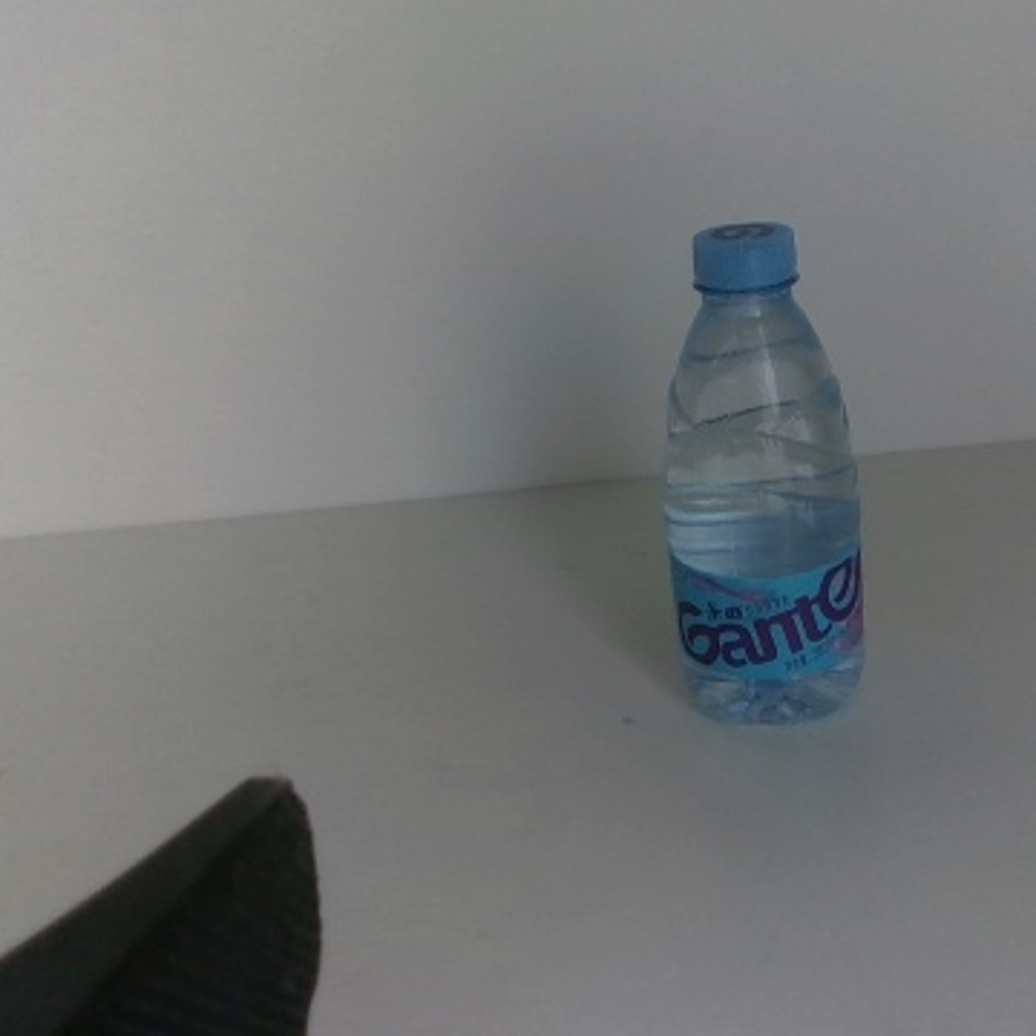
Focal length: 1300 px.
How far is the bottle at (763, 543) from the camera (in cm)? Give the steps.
True span ≈ 16.3 cm
Edge pixels: (753, 226), (769, 723)
Span in pixels = √((769 − 753)² + (723 − 226)²) = 497 px
Depth = focal length × true span / span in pixels = 1300 × 16.3 / 497 = 42.6 cm
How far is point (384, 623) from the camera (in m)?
0.53
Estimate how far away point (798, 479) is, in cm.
40.5
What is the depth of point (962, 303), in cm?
61.1
